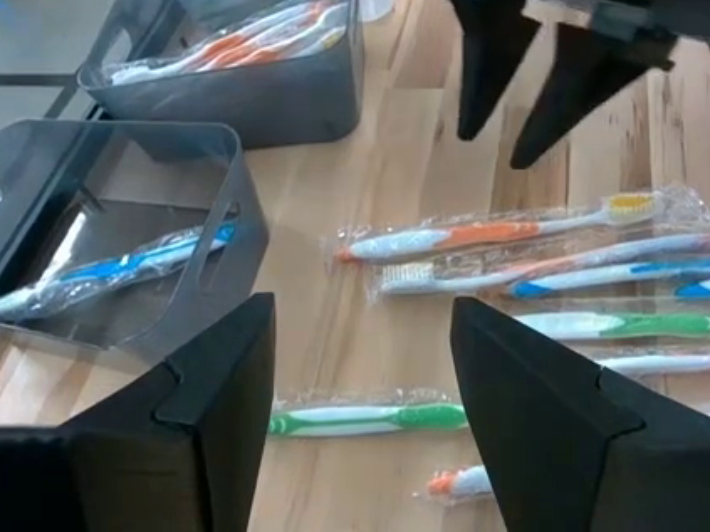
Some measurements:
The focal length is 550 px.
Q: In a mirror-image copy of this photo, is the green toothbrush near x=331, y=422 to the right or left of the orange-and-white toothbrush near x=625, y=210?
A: Right
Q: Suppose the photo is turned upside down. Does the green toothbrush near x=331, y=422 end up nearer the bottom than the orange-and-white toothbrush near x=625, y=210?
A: No
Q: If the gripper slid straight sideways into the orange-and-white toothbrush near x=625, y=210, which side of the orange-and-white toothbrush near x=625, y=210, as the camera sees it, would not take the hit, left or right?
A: Right
